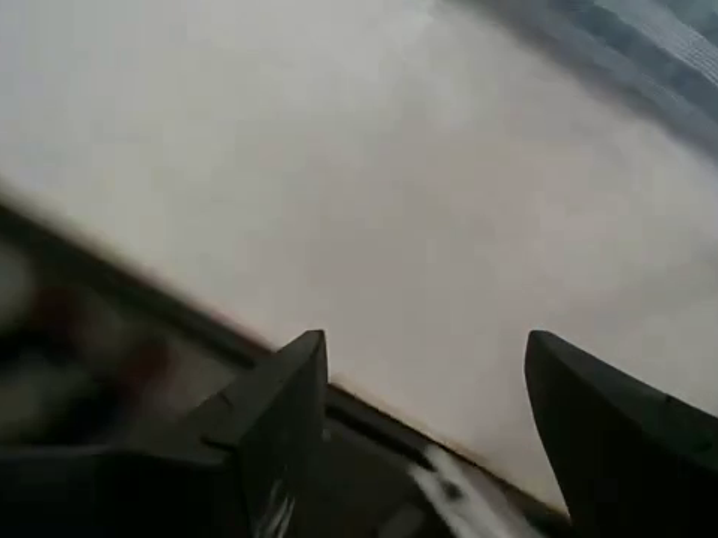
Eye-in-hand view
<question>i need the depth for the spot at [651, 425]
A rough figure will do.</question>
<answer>6 centimeters.</answer>
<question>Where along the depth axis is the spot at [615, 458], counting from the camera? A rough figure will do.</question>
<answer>7 centimeters.</answer>
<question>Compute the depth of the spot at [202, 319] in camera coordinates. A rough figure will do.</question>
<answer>18 centimeters.</answer>
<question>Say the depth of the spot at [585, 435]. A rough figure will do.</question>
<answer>8 centimeters.</answer>
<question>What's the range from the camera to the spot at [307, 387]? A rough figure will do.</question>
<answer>8 centimeters.</answer>
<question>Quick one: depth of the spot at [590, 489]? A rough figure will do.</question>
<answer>8 centimeters.</answer>
